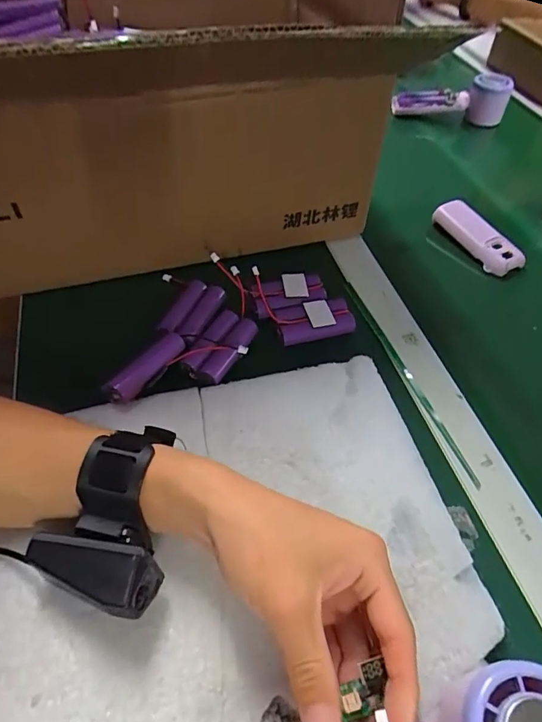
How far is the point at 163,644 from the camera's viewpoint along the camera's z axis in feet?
0.829

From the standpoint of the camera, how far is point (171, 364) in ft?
1.193

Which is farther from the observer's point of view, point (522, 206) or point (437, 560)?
point (522, 206)

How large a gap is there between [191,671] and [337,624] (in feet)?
0.263

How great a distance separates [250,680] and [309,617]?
0.236 ft

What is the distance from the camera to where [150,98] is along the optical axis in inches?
13.40

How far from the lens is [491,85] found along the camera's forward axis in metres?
0.708

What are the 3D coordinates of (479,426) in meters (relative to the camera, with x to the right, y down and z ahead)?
(0.158, 0.050, 0.356)

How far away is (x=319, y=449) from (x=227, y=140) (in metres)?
0.289

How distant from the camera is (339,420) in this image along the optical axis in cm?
34.5

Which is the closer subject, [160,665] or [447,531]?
[160,665]

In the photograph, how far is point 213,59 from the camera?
0.282m

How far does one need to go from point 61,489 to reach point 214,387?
0.450ft

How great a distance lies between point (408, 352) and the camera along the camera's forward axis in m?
0.419

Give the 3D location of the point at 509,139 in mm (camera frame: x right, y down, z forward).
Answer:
(431, -399, 849)

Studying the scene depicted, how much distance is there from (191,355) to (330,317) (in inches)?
4.71

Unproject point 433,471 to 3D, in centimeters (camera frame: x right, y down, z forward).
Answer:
(11.4, 7.8, 33.0)

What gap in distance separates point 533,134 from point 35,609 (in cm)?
99.3

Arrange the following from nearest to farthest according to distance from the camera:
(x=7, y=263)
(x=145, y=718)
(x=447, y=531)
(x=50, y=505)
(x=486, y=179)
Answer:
(x=145, y=718)
(x=50, y=505)
(x=447, y=531)
(x=7, y=263)
(x=486, y=179)

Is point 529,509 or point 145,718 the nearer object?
point 145,718

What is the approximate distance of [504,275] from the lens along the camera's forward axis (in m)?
0.493

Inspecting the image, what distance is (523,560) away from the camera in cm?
29.8

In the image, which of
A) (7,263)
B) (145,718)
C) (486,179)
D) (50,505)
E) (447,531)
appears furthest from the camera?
(486,179)
